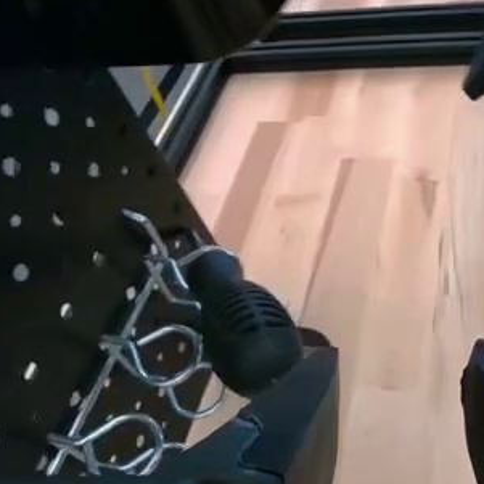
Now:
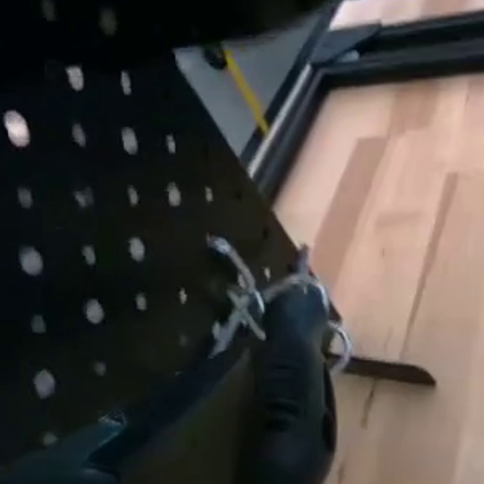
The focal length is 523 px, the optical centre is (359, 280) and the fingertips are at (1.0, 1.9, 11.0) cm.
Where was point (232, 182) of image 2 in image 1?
[147, 159]
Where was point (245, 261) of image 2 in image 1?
[158, 231]
